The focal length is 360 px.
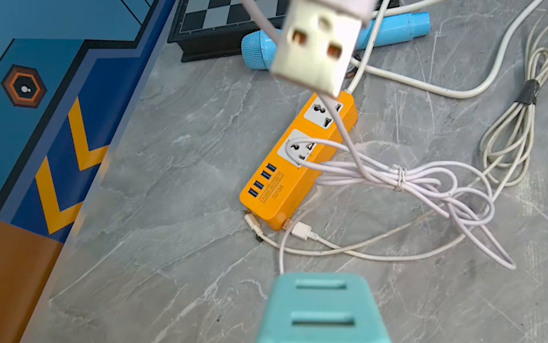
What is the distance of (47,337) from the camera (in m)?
0.427

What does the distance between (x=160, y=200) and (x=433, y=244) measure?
0.317 m

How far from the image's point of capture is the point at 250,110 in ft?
1.543

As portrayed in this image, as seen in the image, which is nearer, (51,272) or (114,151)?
(51,272)

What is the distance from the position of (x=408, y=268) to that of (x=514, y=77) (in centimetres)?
23.2

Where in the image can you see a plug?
(317, 47)

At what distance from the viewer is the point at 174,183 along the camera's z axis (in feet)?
1.512

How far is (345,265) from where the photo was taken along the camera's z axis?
1.127ft

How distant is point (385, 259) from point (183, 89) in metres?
0.358

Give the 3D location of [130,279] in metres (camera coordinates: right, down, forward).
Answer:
(-0.154, 0.112, 0.423)

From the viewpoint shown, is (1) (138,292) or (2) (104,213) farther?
(2) (104,213)

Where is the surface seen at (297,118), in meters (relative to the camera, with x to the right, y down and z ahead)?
(0.029, -0.055, 0.401)

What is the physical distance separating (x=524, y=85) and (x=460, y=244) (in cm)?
17.4

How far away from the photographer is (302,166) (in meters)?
0.373

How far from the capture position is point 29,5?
0.454 m

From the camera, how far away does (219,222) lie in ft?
1.361

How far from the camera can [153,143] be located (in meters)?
0.504

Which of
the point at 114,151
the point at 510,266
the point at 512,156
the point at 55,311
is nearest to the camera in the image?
the point at 510,266
